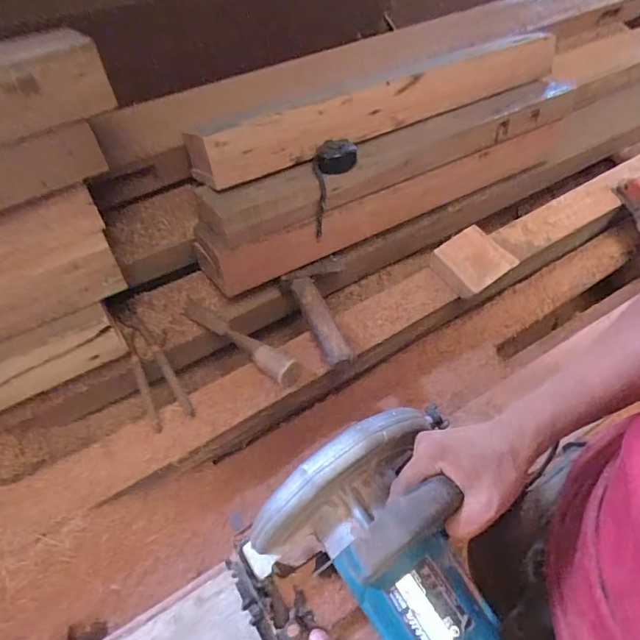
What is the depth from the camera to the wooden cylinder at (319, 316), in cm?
69.4
